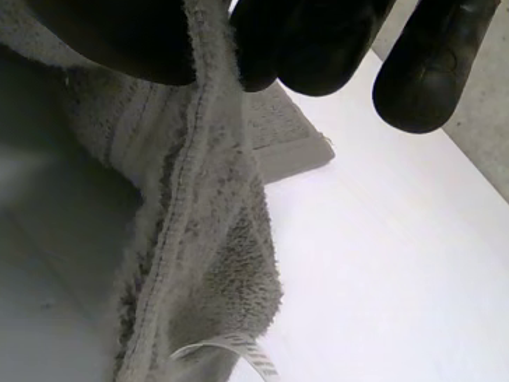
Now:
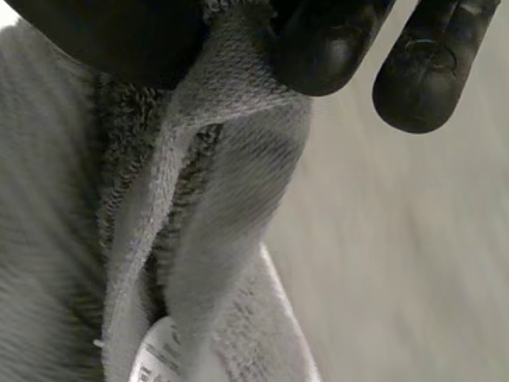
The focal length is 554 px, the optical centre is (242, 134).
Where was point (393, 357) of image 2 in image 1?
out of view
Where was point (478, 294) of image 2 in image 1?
out of view
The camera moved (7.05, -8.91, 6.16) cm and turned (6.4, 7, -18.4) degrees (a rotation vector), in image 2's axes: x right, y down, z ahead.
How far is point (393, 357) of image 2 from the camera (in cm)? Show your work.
In image 1: out of view, so can't triangulate
Depth by eye ≈ 56.8 cm
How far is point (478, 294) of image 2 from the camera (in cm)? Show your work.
In image 1: out of view, so can't triangulate
Depth by eye ≈ 53.7 cm
